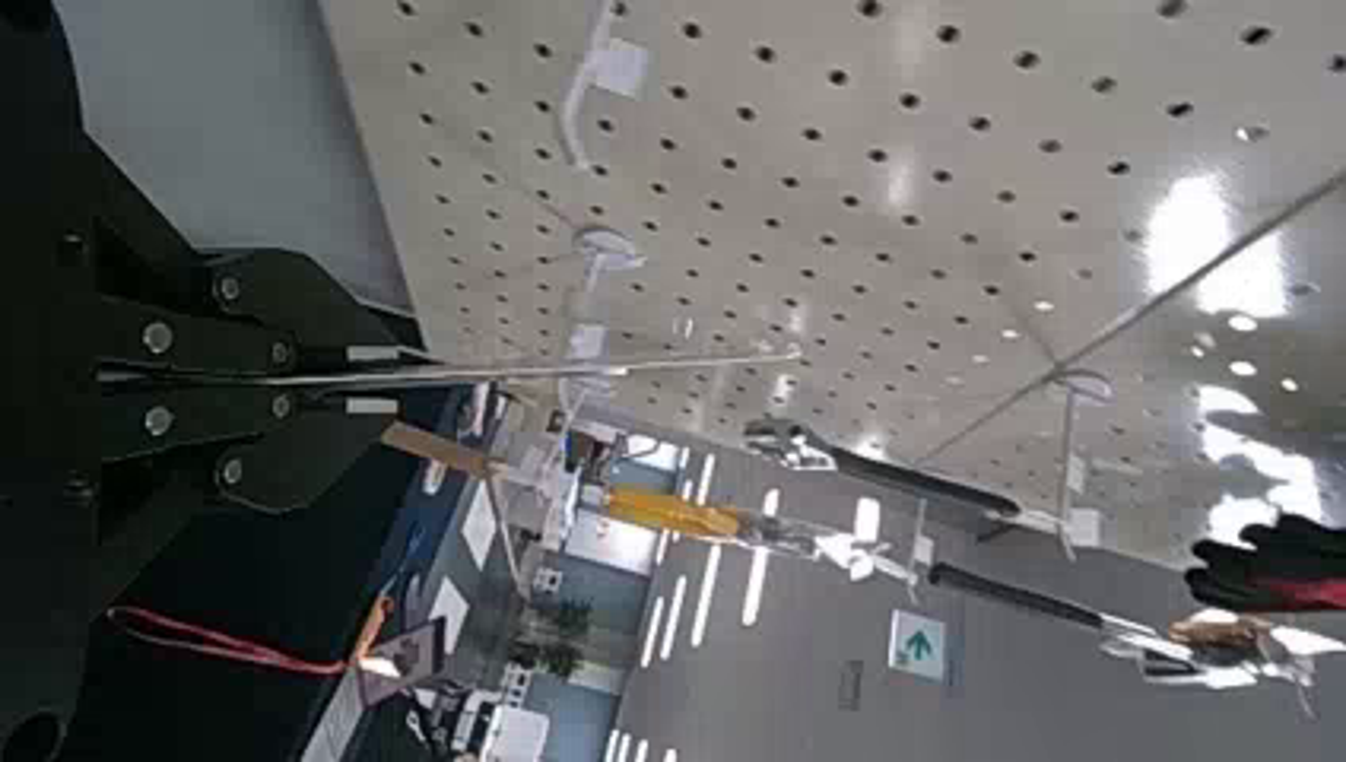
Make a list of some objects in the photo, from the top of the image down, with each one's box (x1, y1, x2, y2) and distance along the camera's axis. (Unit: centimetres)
- white plastic hook: [1051, 368, 1111, 562], 39.1 cm
- black red glove: [1184, 514, 1346, 613], 35.0 cm

